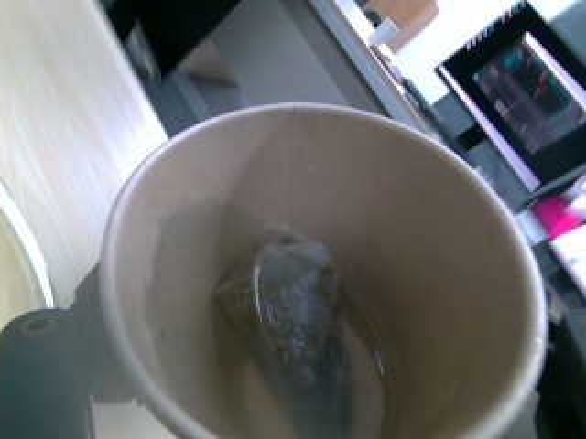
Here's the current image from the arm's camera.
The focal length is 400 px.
Distance of the spot at pixel (x=72, y=414) relative to the cup at (x=418, y=238)? Approximately 0.084 metres.
Compute the depth of the cup at (x=418, y=238) in camera coordinates. Approximately 0.104 metres.
Please report the distance between the lens and the spot at pixel (x=198, y=185). Somewhere near 0.096 metres.
Guess how far the spot at pixel (x=72, y=414) is from the lens. Close to 0.048 metres.
